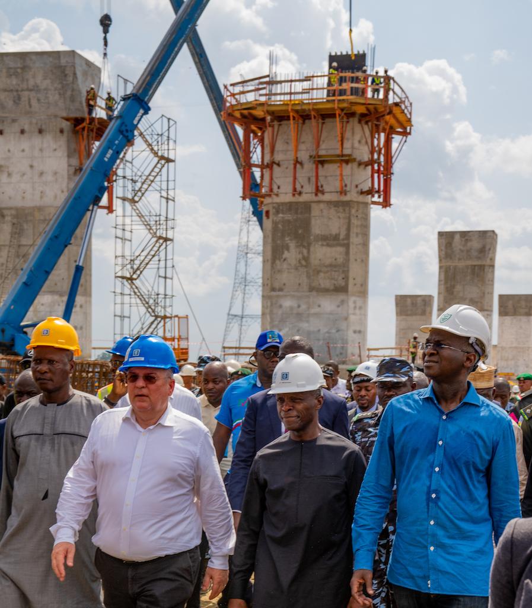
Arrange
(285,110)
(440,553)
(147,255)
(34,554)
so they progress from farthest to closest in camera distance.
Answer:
(147,255)
(285,110)
(34,554)
(440,553)

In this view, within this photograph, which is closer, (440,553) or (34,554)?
(440,553)

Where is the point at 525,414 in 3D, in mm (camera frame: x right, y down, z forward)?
(2057, 871, 6281)

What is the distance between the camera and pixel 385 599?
387 cm

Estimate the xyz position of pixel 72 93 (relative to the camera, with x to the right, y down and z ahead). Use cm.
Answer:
(-696, -757, 2856)

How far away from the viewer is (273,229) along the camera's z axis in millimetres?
27109

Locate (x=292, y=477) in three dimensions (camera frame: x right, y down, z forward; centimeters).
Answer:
(12, 81, 373)

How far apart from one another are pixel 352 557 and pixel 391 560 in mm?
251

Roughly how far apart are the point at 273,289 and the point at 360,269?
119 inches

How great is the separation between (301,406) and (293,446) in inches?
7.8

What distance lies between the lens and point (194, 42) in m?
35.0

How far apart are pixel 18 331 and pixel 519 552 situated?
21.2 meters

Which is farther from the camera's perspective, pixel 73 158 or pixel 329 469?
pixel 73 158

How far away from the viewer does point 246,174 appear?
28750mm

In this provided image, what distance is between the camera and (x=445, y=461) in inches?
134

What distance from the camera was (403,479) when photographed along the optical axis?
11.6 ft

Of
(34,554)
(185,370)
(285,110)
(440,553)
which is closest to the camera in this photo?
(440,553)

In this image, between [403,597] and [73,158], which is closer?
[403,597]

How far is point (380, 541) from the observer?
13.2ft

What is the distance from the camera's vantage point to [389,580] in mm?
3518

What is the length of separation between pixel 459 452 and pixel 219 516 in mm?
1263

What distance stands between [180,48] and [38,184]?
23.2 ft

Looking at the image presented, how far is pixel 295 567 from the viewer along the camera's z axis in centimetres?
361
